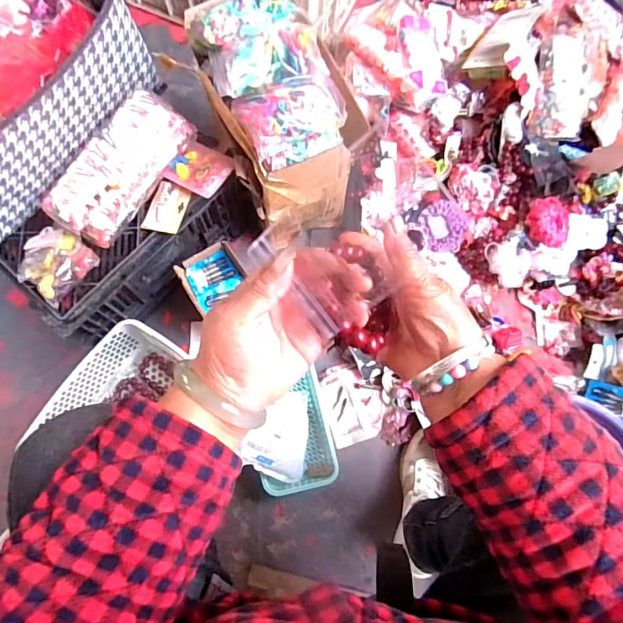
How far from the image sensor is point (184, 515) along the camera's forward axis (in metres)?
0.263

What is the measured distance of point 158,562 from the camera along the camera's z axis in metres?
0.251

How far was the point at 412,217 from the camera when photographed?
89.1 cm

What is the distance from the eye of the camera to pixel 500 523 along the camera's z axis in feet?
0.883

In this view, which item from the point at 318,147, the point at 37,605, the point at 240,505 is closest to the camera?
the point at 37,605

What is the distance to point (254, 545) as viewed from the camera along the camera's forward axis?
2.369 feet

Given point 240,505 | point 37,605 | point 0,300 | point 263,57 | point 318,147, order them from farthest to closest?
point 0,300
point 240,505
point 318,147
point 263,57
point 37,605

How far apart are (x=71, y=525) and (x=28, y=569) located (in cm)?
3.1

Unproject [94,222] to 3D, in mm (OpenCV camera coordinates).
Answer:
(-304, -123, 610)

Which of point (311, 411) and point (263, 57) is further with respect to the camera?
point (311, 411)

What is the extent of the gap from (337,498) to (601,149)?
0.811 m

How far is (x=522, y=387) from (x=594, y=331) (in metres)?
0.654

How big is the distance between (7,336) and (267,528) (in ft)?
2.058

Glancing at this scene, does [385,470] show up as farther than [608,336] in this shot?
No

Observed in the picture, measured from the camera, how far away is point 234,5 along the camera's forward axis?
622mm

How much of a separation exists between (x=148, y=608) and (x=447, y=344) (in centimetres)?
25.7

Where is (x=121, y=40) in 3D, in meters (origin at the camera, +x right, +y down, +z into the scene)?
(-0.257, -0.363, 0.608)

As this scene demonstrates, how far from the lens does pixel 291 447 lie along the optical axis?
27.81 inches

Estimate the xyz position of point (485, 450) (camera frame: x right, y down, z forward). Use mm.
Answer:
(110, 88, 269)

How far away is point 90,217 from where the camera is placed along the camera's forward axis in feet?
1.991

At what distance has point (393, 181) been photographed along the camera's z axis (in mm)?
887

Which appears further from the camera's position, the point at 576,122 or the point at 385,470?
the point at 576,122

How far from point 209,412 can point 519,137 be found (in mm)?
854
